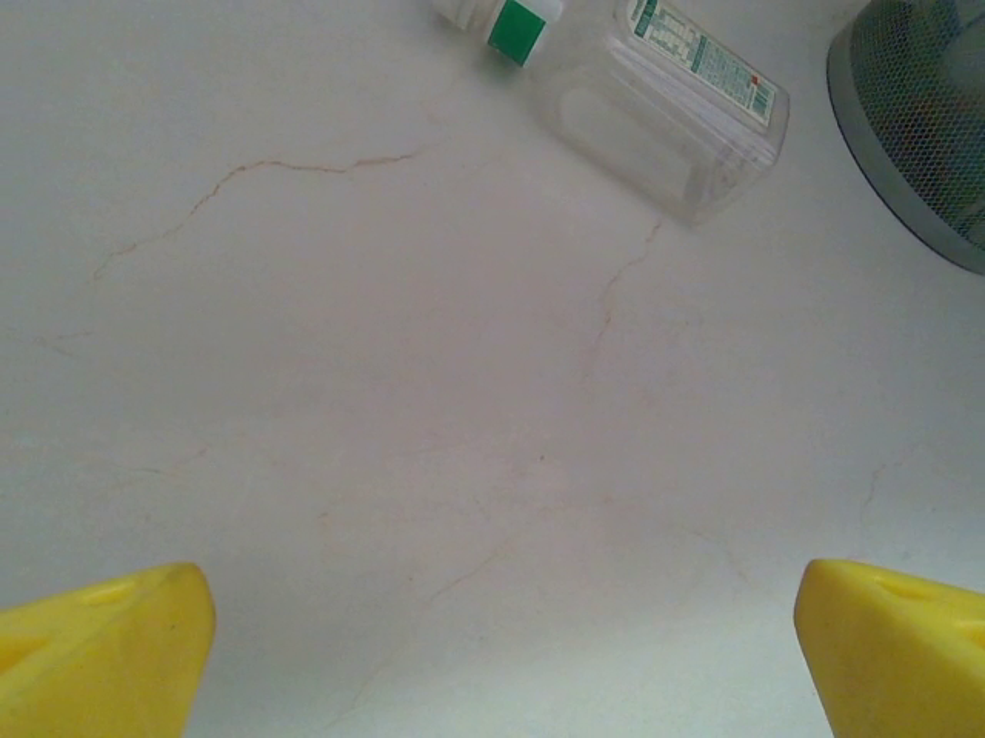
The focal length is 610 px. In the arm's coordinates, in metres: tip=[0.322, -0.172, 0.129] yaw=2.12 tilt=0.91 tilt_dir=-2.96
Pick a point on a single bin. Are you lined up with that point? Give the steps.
Single bin: at (924, 137)
Spot straight below the gripper: (356, 603)
Gap right in the picture: about 0.304 m
Gap up in the picture: about 0.251 m
Picture right, in the arm's axes = (cos(yaw), sin(yaw)) = (cos(2.12), sin(2.12)) = (-0.522, 0.853)
Picture up, in the arm's axes = (-sin(yaw), cos(yaw)) = (-0.853, -0.522)
Move = gap right * picture right + gap up * picture up = 0.304 * (-0.522, 0.853) + 0.251 * (-0.853, -0.522) = (-0.373, 0.128) m
Target = tip + move = (0.322, -0.172) + (-0.373, 0.128) = (-0.051, -0.044) m
Length of the move = sqrt((-0.373)^2 + 0.128^2) = 0.394 m
Lined up (within 0.02 m)? 0.394 >= 0.02, so no
